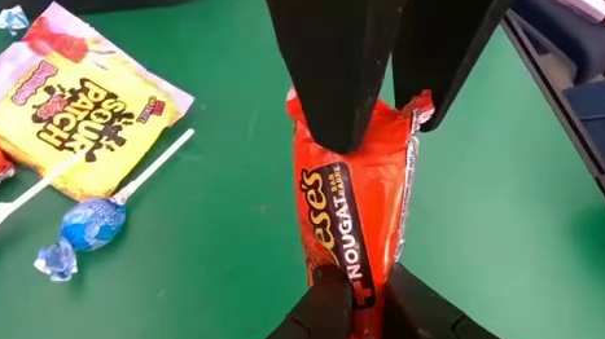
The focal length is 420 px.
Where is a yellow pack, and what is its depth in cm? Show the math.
Position in the image: (78, 106)
Edge pixels: (26, 72), (136, 163)
Size in pixels = √((136 - 26)² + (163 - 72)²) = 143 px
Real size ≈ 6.1 cm
Distance from the camera = focal length × real size / size in pixels = 420 × 6.1 / 143 = 17.9 cm
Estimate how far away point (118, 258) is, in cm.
17.8
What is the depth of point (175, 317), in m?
0.17
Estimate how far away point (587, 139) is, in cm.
29.6
